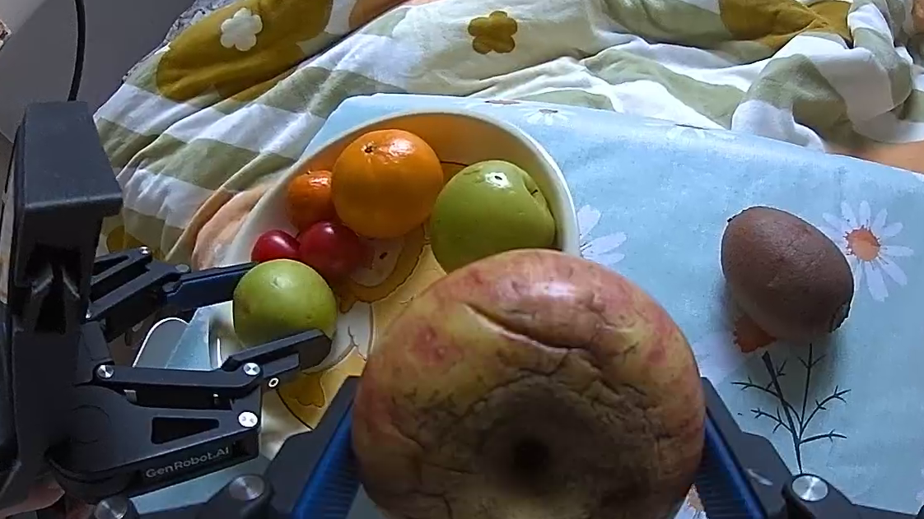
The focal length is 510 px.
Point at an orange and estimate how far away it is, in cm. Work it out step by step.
Pixel: (387, 176)
Endpoints: (387, 129), (387, 238)
Size in the image = 238 - 129 = 109 px
Physical size ~ 5.4 cm
Depth = focal length * physical size / size in the image = 510 * 5.4 / 109 = 25.3 cm
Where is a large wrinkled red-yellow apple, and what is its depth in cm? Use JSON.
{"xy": [529, 414], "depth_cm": 7.7}
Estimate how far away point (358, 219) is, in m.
0.242
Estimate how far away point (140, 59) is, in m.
0.837
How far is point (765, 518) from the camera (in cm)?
6.4
